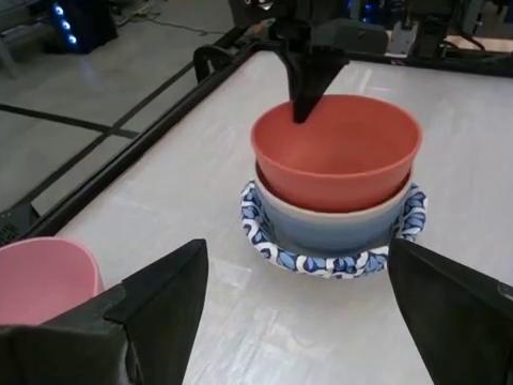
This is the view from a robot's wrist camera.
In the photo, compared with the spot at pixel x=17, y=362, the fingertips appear higher.
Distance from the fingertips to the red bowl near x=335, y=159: 268 millimeters.
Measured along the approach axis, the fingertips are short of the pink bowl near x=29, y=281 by 184 millimeters.
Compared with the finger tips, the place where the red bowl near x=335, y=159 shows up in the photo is higher.
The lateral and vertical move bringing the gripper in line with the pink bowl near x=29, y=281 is 238 millimeters left and 135 millimeters down.
